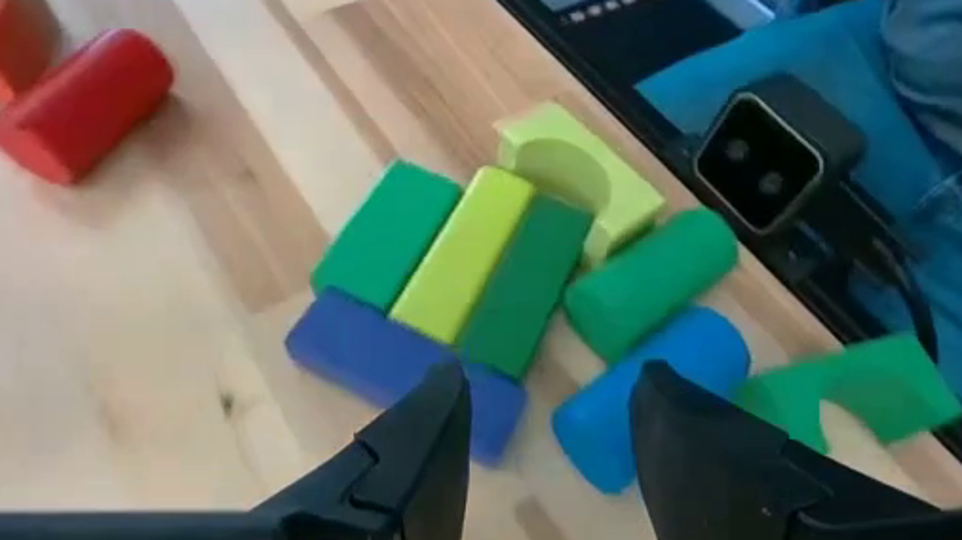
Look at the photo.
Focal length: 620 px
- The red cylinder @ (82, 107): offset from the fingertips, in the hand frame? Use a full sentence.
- From the current fingertip position, the red cylinder @ (82, 107) is reached by moving 15.6 cm left, 4.1 cm up and 12.8 cm forward.
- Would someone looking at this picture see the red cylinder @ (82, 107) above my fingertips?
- Yes.
